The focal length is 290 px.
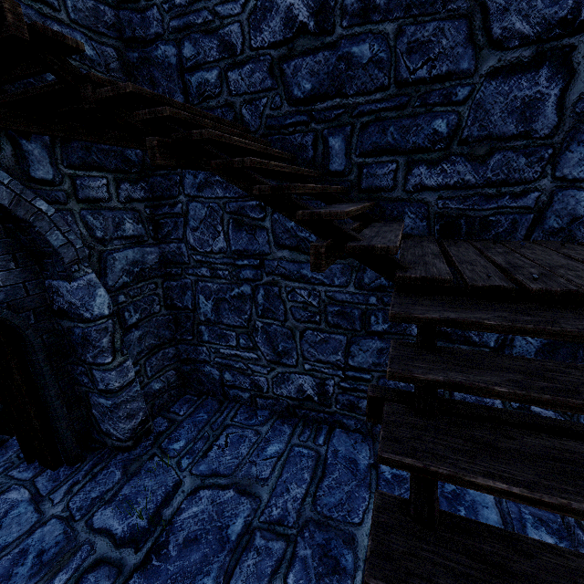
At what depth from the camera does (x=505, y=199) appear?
316 centimetres

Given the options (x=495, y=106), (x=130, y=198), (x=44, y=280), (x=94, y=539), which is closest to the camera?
(x=495, y=106)

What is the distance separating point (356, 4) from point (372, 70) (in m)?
0.66

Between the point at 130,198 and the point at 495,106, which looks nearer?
the point at 495,106

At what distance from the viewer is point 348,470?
165 inches

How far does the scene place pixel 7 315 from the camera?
3512 mm

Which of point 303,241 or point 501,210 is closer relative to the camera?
point 501,210

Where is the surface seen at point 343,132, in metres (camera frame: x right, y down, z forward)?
(0.62, -1.93, 3.54)

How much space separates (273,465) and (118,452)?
250cm

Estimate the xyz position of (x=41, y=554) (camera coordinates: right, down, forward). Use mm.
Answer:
(-2848, 2983, 3320)

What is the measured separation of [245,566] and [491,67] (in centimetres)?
574

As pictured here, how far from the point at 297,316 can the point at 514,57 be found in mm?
3756

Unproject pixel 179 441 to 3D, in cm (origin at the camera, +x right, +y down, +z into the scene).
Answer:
(-185, 245, 480)

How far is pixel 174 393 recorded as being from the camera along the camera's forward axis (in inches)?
225

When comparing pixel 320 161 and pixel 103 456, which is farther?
pixel 103 456

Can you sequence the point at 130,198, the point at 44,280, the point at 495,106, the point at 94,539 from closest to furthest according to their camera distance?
the point at 495,106 < the point at 94,539 < the point at 44,280 < the point at 130,198

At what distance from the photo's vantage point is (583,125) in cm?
277

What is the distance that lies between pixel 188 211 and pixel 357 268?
2.83 metres

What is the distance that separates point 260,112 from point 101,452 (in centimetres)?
561

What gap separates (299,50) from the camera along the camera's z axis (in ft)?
11.3

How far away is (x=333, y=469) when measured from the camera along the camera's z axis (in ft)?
13.8

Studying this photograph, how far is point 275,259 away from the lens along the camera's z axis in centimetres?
439

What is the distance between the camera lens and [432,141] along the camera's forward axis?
3.24m
